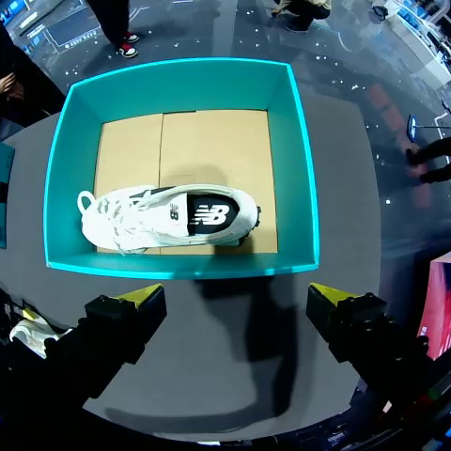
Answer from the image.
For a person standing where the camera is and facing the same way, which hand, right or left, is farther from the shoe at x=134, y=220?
right
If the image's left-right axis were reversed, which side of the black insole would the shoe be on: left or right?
right
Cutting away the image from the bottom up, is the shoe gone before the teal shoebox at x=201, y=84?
yes
